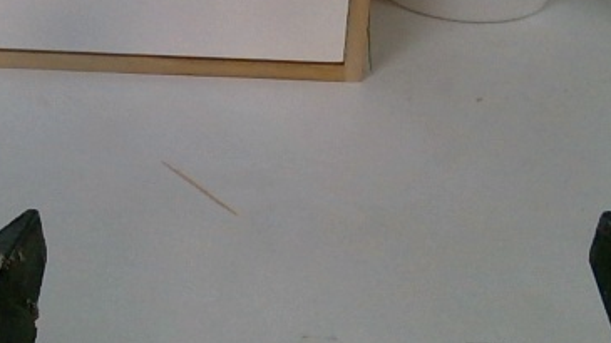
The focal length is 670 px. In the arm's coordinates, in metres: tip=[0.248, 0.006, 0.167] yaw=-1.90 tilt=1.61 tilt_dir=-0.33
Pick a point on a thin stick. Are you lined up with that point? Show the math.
Thin stick: at (201, 188)
Spot straight below the gripper: below the picture
Offset right in the picture ≈ -0.036 m
Offset up in the picture ≈ 0.201 m
Picture right, in the arm's axes = (cos(yaw), sin(yaw)) = (cos(-1.90), sin(-1.90)) = (-0.323, -0.946)
Picture up, in the arm's axes = (-sin(yaw), cos(yaw)) = (0.946, -0.323)
Move = offset right · picture right + offset up · picture up = -0.036 · (-0.323, -0.946) + 0.201 · (0.946, -0.323) = (0.202, -0.031) m
New position = tip + move = (0.248, 0.006) + (0.202, -0.031) = (0.450, -0.025) m
Length of the move = √(0.202² + (-0.031)²) = 0.204 m
Lined up (within 0.02 m)? 0.204 ≥ 0.02, so no
